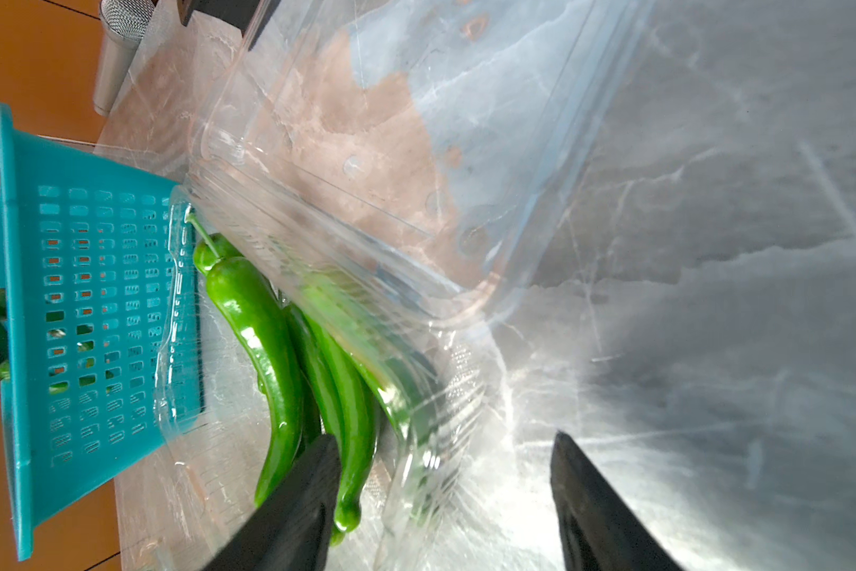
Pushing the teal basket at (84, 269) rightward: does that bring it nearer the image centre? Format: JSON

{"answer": "yes"}

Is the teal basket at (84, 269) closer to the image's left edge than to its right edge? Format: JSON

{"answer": "yes"}

